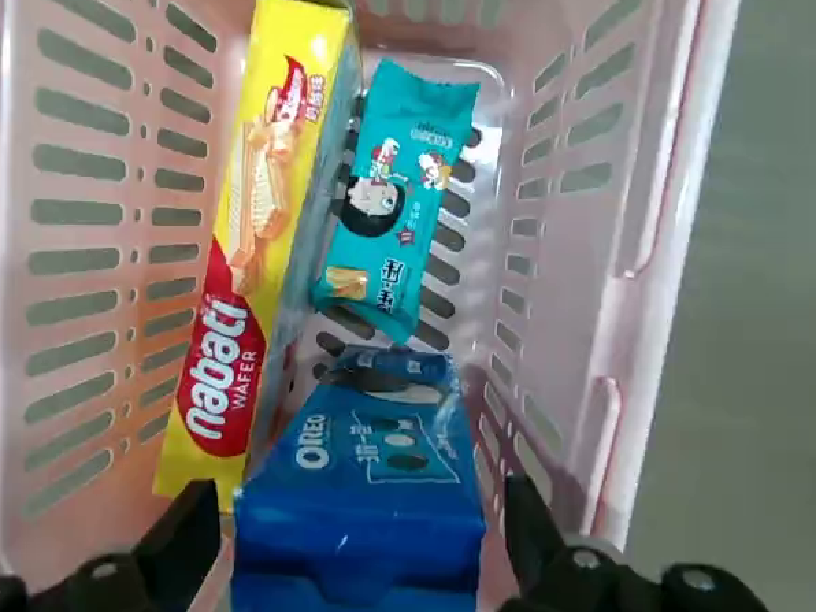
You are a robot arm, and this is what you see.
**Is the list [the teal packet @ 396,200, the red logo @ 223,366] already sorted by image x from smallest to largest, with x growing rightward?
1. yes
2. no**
2

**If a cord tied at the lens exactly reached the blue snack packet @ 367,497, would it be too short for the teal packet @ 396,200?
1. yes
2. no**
1

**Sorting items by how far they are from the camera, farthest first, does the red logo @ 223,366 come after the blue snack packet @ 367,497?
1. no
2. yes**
1

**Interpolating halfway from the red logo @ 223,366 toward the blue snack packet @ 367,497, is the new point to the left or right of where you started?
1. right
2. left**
1

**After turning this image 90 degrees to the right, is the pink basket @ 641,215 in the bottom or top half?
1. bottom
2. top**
1

